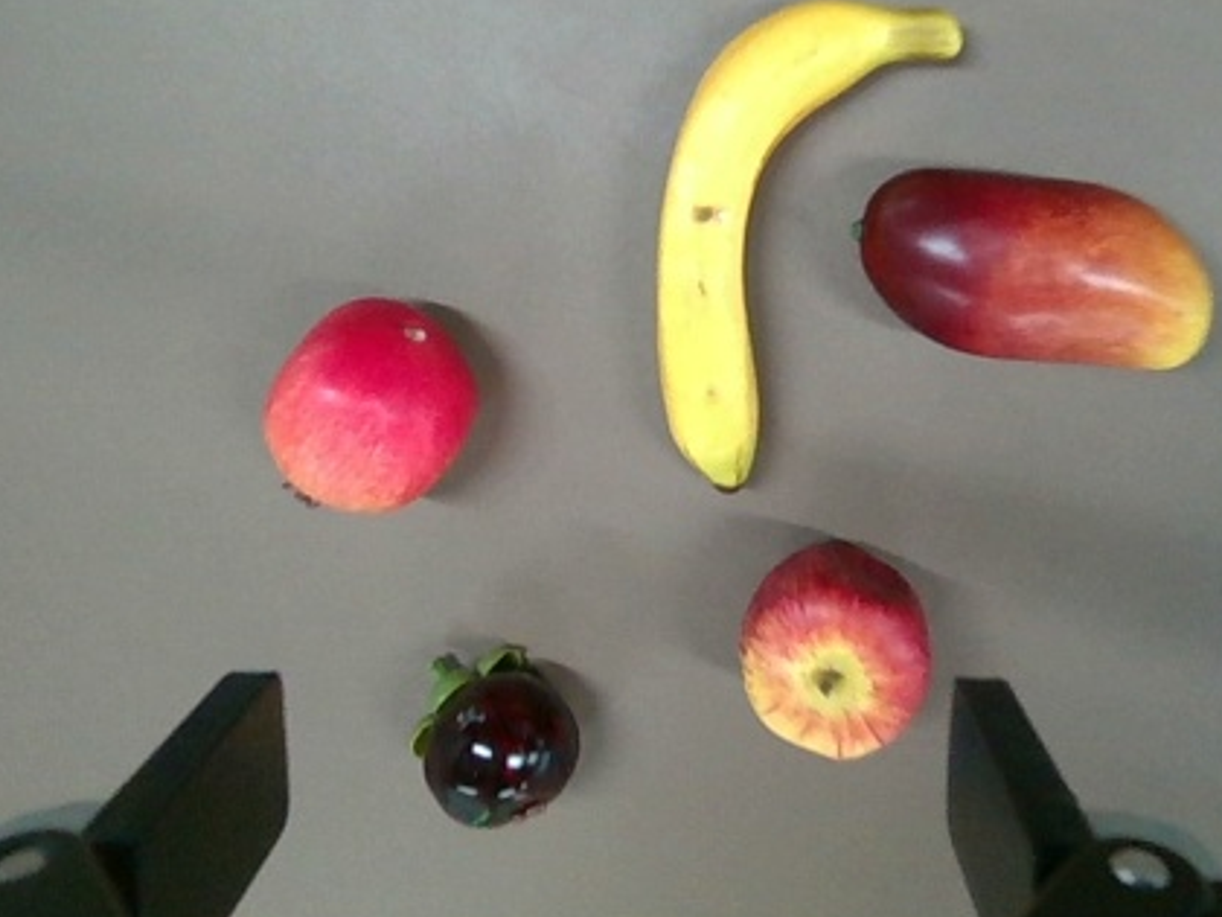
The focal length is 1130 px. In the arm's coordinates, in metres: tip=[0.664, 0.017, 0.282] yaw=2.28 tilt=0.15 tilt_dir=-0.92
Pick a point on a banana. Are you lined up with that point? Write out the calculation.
Banana: pixel (723, 225)
Going straight down, the gripper lands at: (769, 408)
Offset right in the image ~ -0.013 m
Offset up in the image ~ 0.073 m
Image right, in the arm's axes = (cos(yaw), sin(yaw)) = (cos(2.28), sin(2.28)) = (-0.651, 0.759)
Image up, in the arm's axes = (-sin(yaw), cos(yaw)) = (-0.759, -0.651)
Move = offset right * image right + offset up * image up = -0.013 * (-0.651, 0.759) + 0.073 * (-0.759, -0.651) = (-0.047, -0.057) m
Target = tip + move = (0.664, 0.017) + (-0.047, -0.057) = (0.617, -0.040) m
Distance to move = sqrt((-0.047)**2 + (-0.057)**2) = 0.074 m
Lined up (within 0.02 m)? 0.074 >= 0.02, so no
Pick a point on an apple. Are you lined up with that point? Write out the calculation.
Apple: pixel (836, 647)
Going straight down, the gripper lands at: (769, 408)
Offset right in the image ~ 0.027 m
Offset up in the image ~ -0.073 m
Image right, in the arm's axes = (cos(yaw), sin(yaw)) = (cos(2.28), sin(2.28)) = (-0.651, 0.759)
Image up, in the arm's axes = (-sin(yaw), cos(yaw)) = (-0.759, -0.651)
Move = offset right * image right + offset up * image up = 0.027 * (-0.651, 0.759) + (-0.073) * (-0.759, -0.651) = (0.038, 0.068) m
Target = tip + move = (0.664, 0.017) + (0.038, 0.068) = (0.702, 0.085) m
Distance to move = sqrt(0.038**2 + 0.068**2) = 0.078 m
Lined up (within 0.02 m)? 0.078 >= 0.02, so no
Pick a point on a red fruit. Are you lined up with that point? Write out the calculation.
Red fruit: pixel (373, 403)
Going straight down, the gripper lands at: (769, 408)
Offset right in the image ~ -0.138 m
Offset up in the image ~ 0.011 m
Image right, in the arm's axes = (cos(yaw), sin(yaw)) = (cos(2.28), sin(2.28)) = (-0.651, 0.759)
Image up, in the arm's axes = (-sin(yaw), cos(yaw)) = (-0.759, -0.651)
Move = offset right * image right + offset up * image up = -0.138 * (-0.651, 0.759) + 0.011 * (-0.759, -0.651) = (0.081, -0.112) m
Target = tip + move = (0.664, 0.017) + (0.081, -0.112) = (0.745, -0.095) m
Distance to move = sqrt(0.081**2 + (-0.112)**2) = 0.138 m
Lined up (within 0.02 m)? 0.138 >= 0.02, so no
